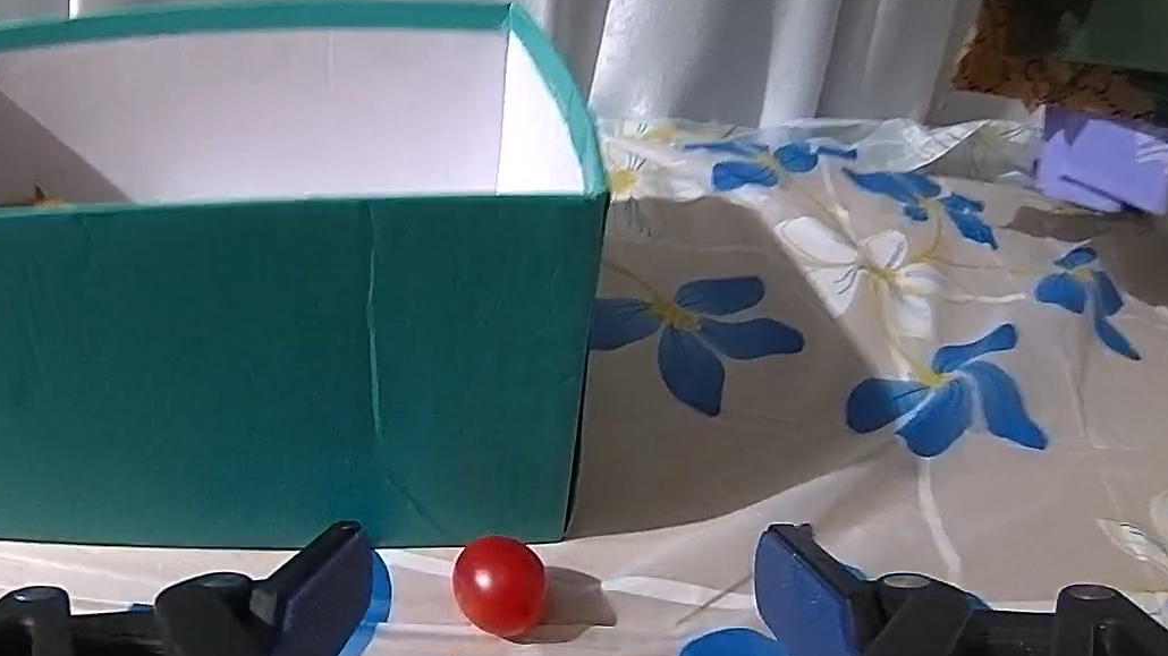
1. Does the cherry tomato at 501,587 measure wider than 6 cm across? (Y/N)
N
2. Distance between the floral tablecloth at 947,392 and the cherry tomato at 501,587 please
Around 19 cm
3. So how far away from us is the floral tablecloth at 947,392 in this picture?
Around 30 cm
